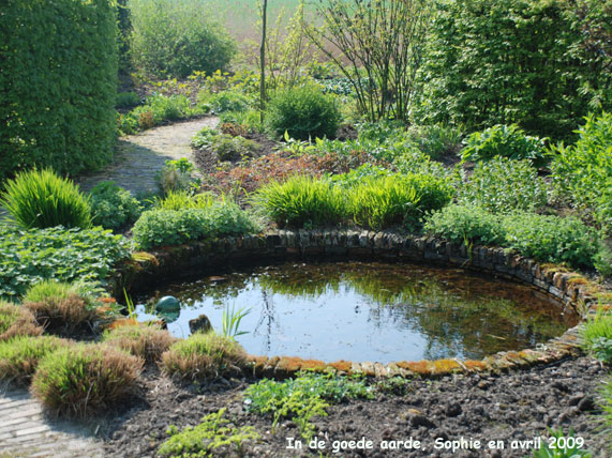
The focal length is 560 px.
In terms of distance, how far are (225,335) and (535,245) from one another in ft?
10.6

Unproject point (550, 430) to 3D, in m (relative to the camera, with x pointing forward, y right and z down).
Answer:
(2.74, 1.20, 0.99)

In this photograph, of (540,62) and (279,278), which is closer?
(279,278)

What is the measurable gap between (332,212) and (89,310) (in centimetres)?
314

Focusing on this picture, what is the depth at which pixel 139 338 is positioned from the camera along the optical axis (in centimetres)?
387

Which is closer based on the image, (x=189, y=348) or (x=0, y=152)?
(x=189, y=348)

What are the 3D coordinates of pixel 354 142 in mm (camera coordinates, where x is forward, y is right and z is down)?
(8953, 770, -1374)

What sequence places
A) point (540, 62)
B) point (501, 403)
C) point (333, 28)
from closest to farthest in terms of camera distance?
point (501, 403)
point (540, 62)
point (333, 28)

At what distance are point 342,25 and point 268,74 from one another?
509 cm

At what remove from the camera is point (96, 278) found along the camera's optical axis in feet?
16.5

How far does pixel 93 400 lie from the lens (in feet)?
10.5

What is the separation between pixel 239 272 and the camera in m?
6.10

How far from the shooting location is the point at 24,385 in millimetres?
3543

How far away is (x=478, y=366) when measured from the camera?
366 cm

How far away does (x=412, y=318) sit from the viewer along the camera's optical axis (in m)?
4.88

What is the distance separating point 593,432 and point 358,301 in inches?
105

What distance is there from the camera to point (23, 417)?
3229 millimetres

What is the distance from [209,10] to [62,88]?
15.2m

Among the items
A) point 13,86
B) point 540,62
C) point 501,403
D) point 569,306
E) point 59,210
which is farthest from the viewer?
point 540,62

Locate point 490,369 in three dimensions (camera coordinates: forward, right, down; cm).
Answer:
(363, 120, 92)

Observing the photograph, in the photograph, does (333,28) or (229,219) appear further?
(333,28)

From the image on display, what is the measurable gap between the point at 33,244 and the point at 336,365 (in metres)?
3.01

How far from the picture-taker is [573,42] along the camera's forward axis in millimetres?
7780
